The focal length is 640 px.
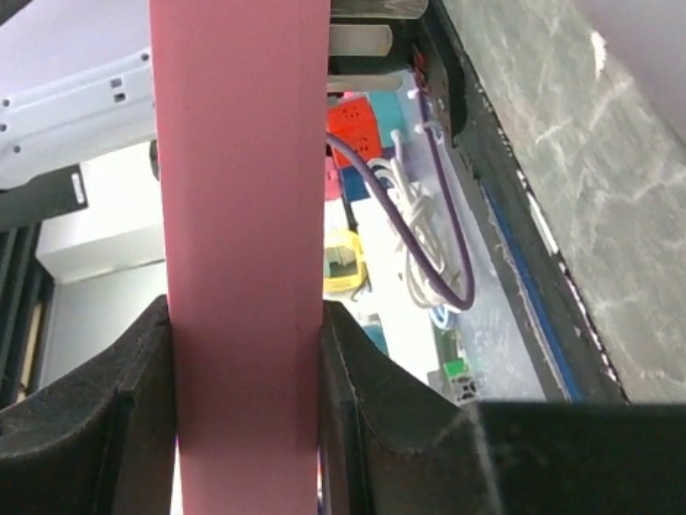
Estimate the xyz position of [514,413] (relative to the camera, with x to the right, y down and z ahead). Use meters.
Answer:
(0.009, 0.009, 0.037)

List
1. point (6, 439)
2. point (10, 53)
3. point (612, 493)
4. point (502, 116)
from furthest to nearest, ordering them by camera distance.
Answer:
1. point (10, 53)
2. point (502, 116)
3. point (6, 439)
4. point (612, 493)

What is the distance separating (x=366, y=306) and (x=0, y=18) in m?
3.165

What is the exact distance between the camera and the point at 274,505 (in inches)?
5.47

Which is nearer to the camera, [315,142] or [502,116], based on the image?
[315,142]

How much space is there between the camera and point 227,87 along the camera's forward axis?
105 millimetres

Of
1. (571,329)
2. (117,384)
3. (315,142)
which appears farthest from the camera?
(571,329)

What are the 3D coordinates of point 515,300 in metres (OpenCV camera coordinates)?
(0.098, 0.024, 0.379)

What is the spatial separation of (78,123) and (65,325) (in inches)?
148.98

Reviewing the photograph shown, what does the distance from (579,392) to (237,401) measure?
0.224 metres

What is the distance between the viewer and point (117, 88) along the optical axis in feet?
1.399

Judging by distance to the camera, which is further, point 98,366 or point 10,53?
point 10,53

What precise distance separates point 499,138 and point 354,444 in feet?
0.911

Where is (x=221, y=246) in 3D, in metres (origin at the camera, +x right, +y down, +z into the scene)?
(-0.023, -0.002, 0.115)

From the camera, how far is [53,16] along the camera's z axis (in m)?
0.694

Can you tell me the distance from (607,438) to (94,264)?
4.208 meters

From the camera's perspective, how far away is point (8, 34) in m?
0.699

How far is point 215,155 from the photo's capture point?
0.109m

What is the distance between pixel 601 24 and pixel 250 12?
0.189 feet

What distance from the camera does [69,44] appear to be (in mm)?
727

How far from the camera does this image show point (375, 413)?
0.263 ft

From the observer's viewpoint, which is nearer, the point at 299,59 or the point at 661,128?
the point at 299,59

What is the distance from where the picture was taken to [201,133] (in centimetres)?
10.7
